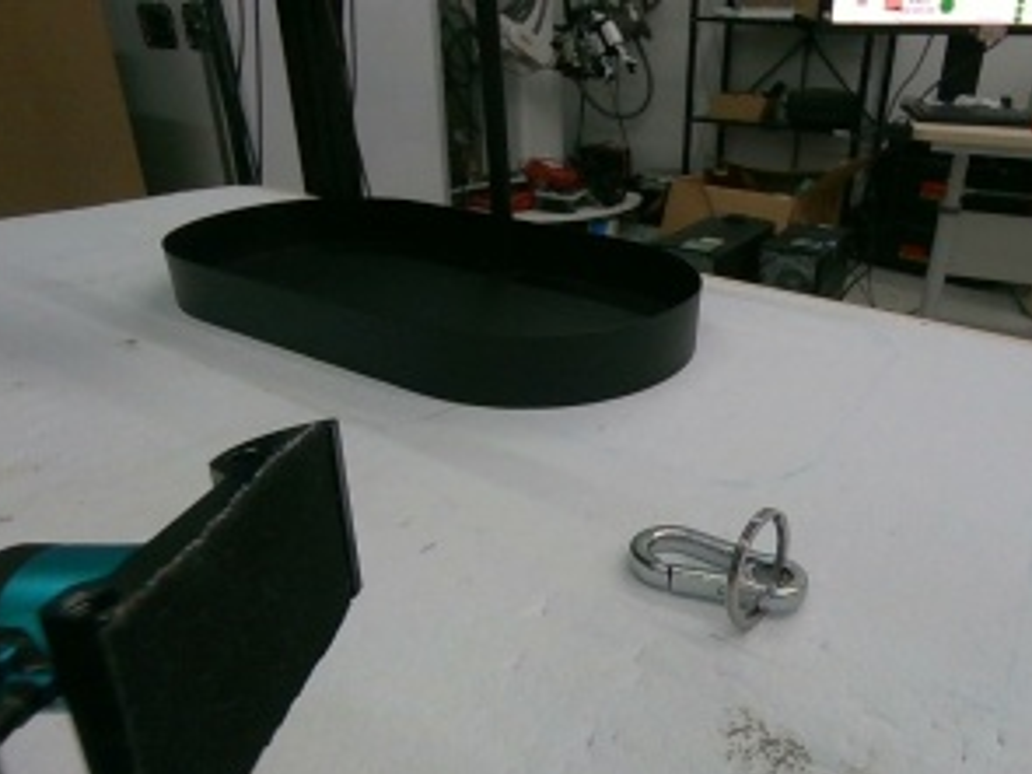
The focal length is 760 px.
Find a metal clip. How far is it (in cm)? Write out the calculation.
Position in the image: (750, 579)
Opposite edges: (652, 585), (794, 562)
Span in the image = sqrt((794 - 652)^2 + (585 - 562)^2) = 144 px
True span ≈ 3.8 cm
Depth = focal length * true span / span in the image = 760 * 3.8 / 144 = 20.1 cm
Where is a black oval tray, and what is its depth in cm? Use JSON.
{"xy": [488, 309], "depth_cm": 38.7}
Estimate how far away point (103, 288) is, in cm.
40.8
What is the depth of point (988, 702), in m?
0.169
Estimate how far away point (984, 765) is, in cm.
15.4
